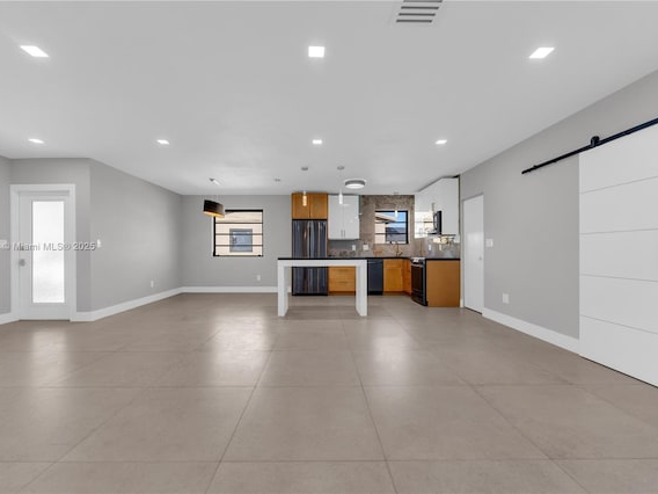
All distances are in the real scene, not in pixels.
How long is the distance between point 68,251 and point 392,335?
5447 millimetres

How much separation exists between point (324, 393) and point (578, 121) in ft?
13.2

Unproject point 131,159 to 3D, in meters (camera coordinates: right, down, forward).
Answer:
(-3.40, -1.50, 5.19)

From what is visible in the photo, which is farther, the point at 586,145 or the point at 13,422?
the point at 586,145

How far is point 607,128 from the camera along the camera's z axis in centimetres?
326

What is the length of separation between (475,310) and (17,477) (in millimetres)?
6267

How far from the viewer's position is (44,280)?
5.16 m

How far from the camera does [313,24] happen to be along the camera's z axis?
212 centimetres

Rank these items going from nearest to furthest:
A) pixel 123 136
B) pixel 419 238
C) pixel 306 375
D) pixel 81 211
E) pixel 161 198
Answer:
1. pixel 306 375
2. pixel 123 136
3. pixel 81 211
4. pixel 161 198
5. pixel 419 238

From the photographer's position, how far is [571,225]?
3.67 m

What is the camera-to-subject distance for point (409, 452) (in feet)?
5.80

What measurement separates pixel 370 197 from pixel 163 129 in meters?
6.16

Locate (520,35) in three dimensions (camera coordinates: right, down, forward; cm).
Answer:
(137, -152, 228)

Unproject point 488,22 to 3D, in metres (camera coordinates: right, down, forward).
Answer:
(1.07, -1.52, 2.14)

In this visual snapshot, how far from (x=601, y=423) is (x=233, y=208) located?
8.33 metres

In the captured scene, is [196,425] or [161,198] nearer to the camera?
[196,425]

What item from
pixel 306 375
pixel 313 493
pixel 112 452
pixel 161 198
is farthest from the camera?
pixel 161 198

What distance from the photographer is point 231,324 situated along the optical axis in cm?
489

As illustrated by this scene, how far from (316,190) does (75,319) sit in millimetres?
5671

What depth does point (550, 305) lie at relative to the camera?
3968mm

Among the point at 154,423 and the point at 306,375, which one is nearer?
the point at 154,423

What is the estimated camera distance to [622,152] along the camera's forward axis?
10.0 ft

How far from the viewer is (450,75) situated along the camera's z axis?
2800 millimetres
